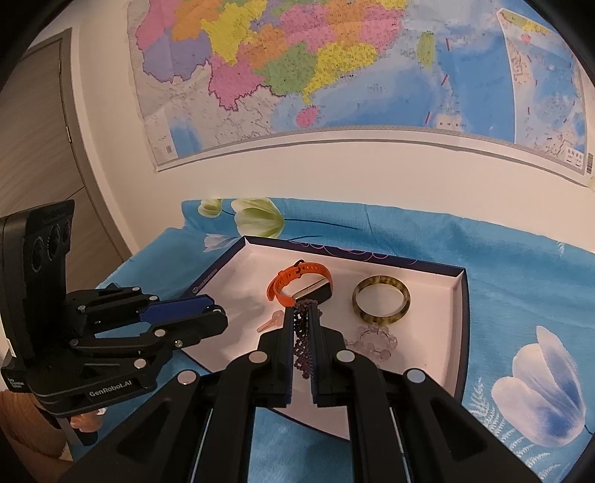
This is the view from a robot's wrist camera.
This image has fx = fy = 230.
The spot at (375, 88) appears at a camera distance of 0.21 m.
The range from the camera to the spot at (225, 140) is 0.37 m.
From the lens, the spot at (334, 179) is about 0.32 m away.
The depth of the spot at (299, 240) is 0.38 m.
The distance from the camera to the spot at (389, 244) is 0.29 m.
